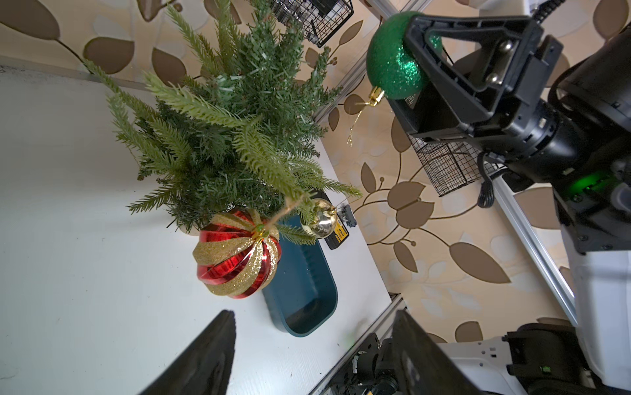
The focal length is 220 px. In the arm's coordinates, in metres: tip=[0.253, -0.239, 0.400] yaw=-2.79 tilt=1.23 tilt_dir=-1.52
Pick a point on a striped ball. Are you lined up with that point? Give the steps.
Striped ball: at (237, 252)
Spot straight below the gripper: (152, 361)
Gap right in the picture ≈ -0.012 m (measured parallel to the ground, though from here the point appears right of the landing spot)
Gap up in the picture ≈ 0.054 m
Picture right, in the arm's axes = (cos(yaw), sin(yaw)) = (cos(-2.79), sin(-2.79)) = (-0.939, -0.344)
Picture up, in the arm's axes = (-sin(yaw), cos(yaw)) = (0.344, -0.939)
Move = gap right × picture right + gap up × picture up = -0.012 × (-0.939, -0.344) + 0.054 × (0.344, -0.939) = (0.030, -0.047) m
Target = tip + move = (0.253, -0.239) + (0.030, -0.047) = (0.283, -0.286) m
Length of the move = √(0.030² + (-0.047)²) = 0.056 m
Lined up (within 0.02 m)? 0.056 ≥ 0.02, so no
